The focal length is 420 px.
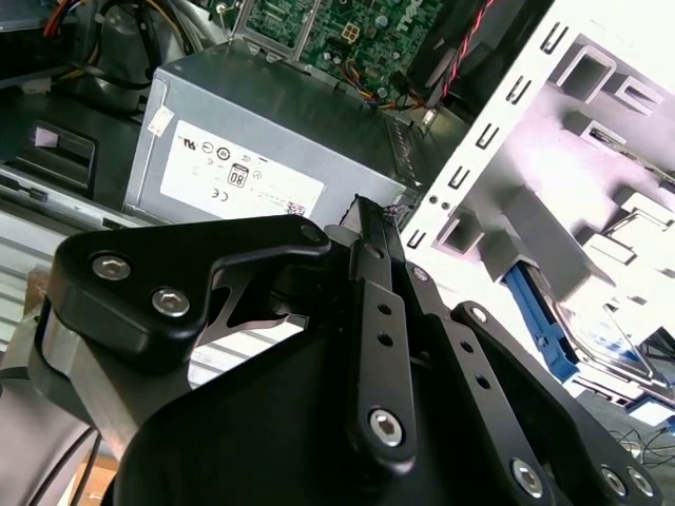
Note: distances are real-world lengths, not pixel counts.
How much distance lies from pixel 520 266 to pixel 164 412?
1.192 ft

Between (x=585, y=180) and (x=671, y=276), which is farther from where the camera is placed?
(x=671, y=276)

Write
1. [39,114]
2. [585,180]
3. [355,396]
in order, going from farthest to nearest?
[585,180]
[39,114]
[355,396]

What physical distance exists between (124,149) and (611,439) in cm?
33.5

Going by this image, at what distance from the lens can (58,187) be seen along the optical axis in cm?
21.4

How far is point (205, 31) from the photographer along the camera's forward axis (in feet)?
1.021

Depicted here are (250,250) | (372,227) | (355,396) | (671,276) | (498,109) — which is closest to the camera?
(355,396)

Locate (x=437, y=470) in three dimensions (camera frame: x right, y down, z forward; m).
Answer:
(0.017, 0.036, 0.068)

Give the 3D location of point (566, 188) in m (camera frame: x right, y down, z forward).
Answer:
(0.206, -0.056, 0.370)

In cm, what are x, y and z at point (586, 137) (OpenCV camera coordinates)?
(19.5, -8.8, 32.2)

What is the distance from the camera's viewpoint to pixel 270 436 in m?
0.063

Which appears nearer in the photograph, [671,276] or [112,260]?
[112,260]

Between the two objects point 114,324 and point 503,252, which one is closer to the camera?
point 114,324

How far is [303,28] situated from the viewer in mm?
285

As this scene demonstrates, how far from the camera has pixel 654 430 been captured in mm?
1766

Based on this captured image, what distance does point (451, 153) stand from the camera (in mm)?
194

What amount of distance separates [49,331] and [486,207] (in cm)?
36.6

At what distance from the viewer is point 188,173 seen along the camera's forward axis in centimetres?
21.3

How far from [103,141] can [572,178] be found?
1.267 feet

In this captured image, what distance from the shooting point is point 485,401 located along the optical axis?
77mm

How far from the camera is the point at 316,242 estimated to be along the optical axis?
0.367 feet

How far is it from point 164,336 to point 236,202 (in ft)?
0.525

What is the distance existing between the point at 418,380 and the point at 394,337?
0.011 m
